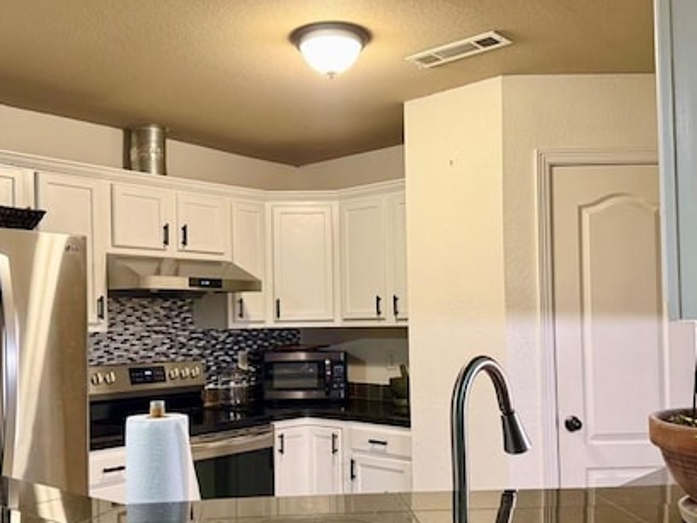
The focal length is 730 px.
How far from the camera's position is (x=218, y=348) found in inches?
170

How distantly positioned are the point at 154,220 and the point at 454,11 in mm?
1863

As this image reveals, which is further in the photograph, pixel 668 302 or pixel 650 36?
pixel 650 36

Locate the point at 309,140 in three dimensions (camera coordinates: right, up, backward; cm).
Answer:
(-23, 69, -423)

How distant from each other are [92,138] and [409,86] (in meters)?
1.65

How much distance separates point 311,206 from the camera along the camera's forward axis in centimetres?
421

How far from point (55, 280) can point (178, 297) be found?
1.35 metres

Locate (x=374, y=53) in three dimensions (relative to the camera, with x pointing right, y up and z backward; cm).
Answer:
(10, 80, -289)

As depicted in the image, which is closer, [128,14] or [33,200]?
[128,14]

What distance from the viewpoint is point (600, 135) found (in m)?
3.15

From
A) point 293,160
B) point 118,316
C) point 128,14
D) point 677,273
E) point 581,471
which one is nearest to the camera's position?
point 677,273

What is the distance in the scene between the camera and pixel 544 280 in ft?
10.2

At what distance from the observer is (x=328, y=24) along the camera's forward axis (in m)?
2.57

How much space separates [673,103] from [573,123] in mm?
1618

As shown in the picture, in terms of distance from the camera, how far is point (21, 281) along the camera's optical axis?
2642 millimetres

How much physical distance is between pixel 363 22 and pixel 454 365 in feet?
5.03

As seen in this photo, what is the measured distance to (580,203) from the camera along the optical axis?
3133 mm

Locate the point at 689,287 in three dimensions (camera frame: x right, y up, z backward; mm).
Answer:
(711, -55, -1538)

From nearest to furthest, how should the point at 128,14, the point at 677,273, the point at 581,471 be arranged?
1. the point at 677,273
2. the point at 128,14
3. the point at 581,471

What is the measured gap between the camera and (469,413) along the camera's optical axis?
3.20 meters

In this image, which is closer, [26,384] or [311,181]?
[26,384]

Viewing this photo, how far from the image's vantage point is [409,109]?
3496 mm

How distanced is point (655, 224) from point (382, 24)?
1440mm
